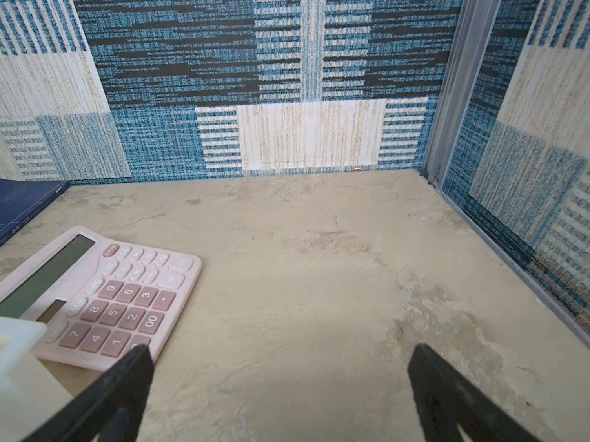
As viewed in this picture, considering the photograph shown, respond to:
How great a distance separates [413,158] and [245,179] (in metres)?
0.316

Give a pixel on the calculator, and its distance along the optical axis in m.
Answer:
[100, 294], 0.230 m

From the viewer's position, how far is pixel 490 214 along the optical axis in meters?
0.399

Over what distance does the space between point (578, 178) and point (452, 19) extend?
0.885ft

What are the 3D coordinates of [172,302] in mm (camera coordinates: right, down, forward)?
(-111, 69, 236)

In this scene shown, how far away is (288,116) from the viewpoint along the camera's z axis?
452mm

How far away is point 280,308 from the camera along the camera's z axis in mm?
250

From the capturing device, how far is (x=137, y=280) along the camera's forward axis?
0.815ft

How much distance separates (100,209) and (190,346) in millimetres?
284

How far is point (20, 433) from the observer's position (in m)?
0.137

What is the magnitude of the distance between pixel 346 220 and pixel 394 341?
6.35 inches

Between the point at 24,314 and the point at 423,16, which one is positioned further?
the point at 423,16

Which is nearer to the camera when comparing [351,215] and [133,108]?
[351,215]

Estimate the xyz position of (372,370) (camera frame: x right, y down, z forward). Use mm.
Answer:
(59, 107, 209)

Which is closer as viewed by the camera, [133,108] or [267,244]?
[267,244]

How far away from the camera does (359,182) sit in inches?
17.39

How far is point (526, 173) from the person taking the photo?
1.111 feet

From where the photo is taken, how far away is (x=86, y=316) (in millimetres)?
214
